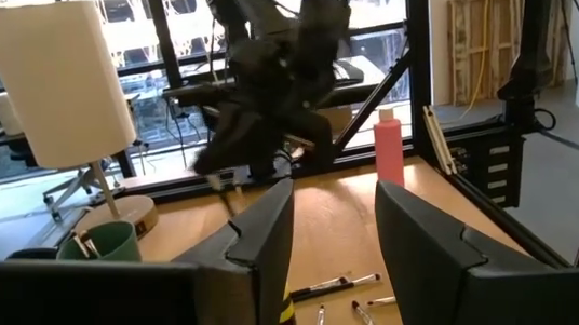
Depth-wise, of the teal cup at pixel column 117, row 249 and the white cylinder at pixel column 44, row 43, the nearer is the teal cup.
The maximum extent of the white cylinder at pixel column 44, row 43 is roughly 9.5in.
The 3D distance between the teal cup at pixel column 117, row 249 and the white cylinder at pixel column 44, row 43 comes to 12.9in.
